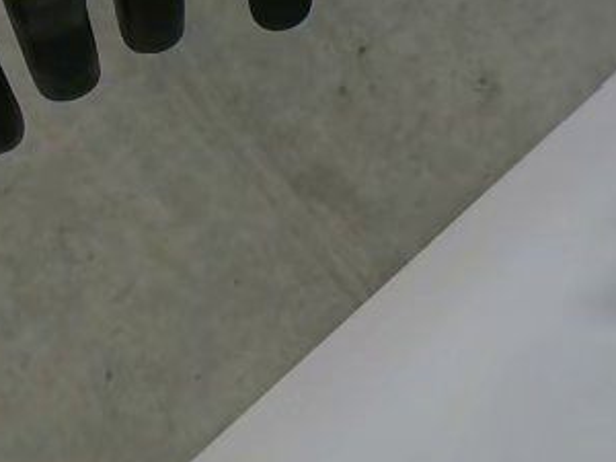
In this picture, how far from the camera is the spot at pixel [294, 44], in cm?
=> about 70.6 centimeters
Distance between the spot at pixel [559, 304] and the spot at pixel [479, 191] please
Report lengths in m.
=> about 0.334 meters
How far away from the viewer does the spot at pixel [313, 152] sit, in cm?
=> about 70.6 centimeters
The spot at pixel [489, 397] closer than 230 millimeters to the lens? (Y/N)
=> N
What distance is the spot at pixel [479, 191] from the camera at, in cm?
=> about 74.8 centimeters
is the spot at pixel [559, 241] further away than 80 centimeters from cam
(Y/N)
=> N
